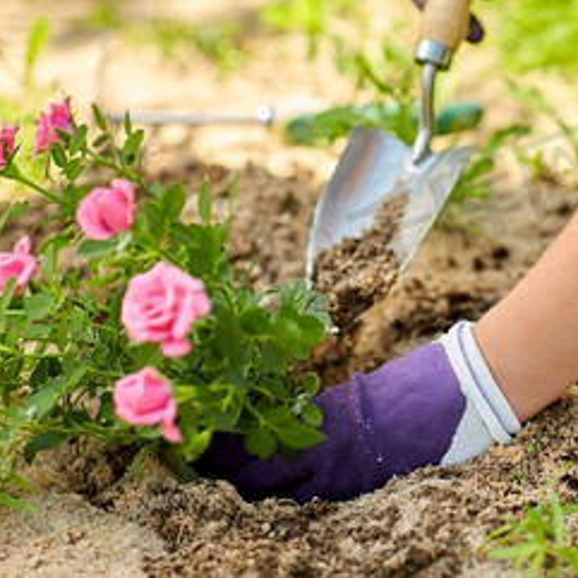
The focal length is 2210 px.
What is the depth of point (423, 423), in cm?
128.3
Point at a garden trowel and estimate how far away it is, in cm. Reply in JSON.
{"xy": [394, 161], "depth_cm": 150.5}
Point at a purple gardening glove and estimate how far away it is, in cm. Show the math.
Pixel: (382, 428)
Edges: (207, 476), (495, 384)
Apparent size = sqrt((495 - 207)^2 + (476 - 384)^2) = 302 px
Physical size: about 17.6 cm
Distance = focal length * physical size / apparent size = 2210 * 17.6 / 302 = 128.8 cm
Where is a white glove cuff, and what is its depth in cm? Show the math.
Pixel: (478, 396)
Edges: (464, 322), (485, 449)
Apparent size = sqrt((485 - 464)^2 + (449 - 322)^2) = 129 px
Physical size: about 7.5 cm
Distance = focal length * physical size / apparent size = 2210 * 7.5 / 129 = 128.5 cm
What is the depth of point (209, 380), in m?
1.200
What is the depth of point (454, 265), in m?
1.553
